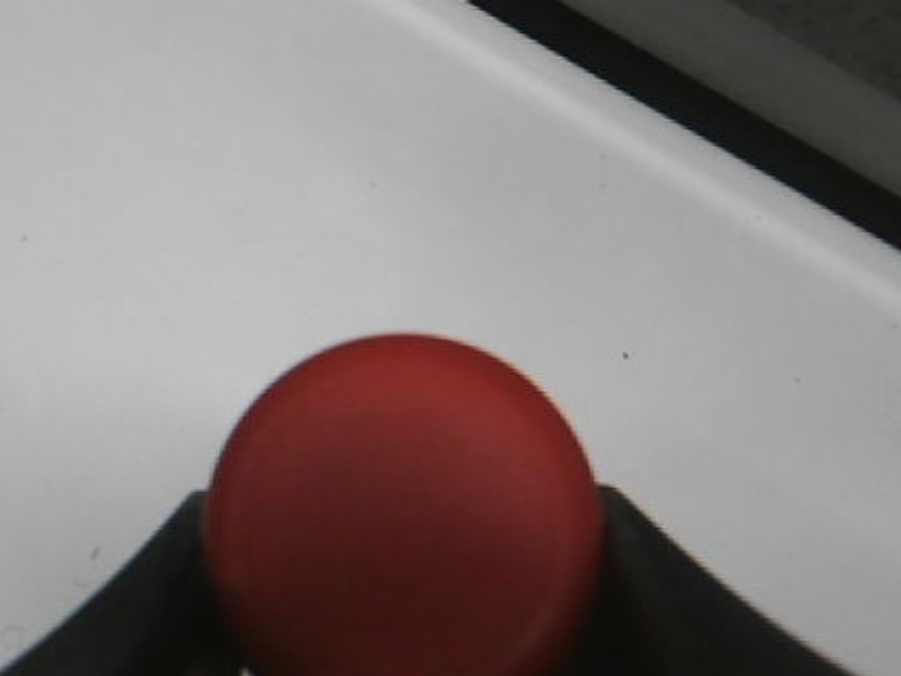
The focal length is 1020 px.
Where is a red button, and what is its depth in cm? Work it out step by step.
Pixel: (402, 507)
Endpoints: (233, 629), (579, 446)
Span in the image = √((579 − 233)² + (629 − 446)²) = 391 px
Actual span ≈ 3.9 cm
Distance = focal length × actual span / span in the image = 1020 × 3.9 / 391 = 10.2 cm
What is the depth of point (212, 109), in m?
0.287
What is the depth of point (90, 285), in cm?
26.8
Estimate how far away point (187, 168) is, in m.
0.281
